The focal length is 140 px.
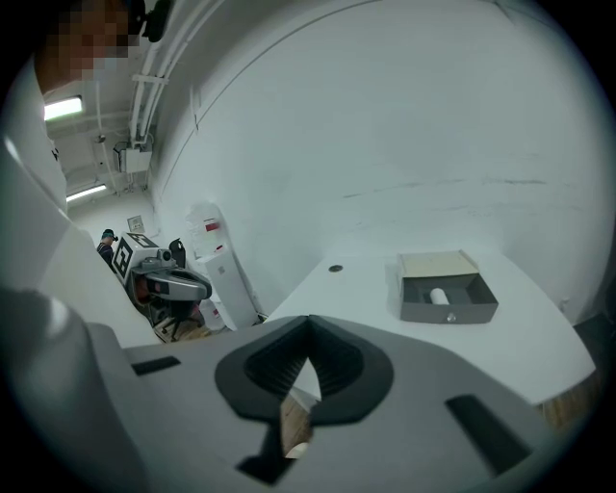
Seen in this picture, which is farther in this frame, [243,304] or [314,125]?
[243,304]

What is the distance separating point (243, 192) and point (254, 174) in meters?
0.157

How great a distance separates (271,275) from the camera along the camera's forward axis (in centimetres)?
100.2

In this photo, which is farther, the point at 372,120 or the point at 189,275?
the point at 372,120

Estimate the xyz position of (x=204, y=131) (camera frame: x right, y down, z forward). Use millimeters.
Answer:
(-863, -942, 872)

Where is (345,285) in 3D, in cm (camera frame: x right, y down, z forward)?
(12.9, 14.4, 49.0)

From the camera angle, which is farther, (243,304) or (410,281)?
(243,304)

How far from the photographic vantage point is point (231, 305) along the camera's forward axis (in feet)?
3.572

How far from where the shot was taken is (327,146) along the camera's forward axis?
0.554 metres

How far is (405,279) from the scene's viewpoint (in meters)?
0.349

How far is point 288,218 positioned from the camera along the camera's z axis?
0.771 meters

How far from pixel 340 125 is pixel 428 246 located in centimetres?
61.9

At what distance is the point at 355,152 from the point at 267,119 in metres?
0.520

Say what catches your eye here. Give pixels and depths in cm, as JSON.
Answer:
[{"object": "cylinder", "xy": [439, 298], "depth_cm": 26.7}]

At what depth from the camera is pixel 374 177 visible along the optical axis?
51.6 cm

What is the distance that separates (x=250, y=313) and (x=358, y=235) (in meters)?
1.190

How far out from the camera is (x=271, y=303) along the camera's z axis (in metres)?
1.136

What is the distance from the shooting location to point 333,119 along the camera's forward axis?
19.62 inches
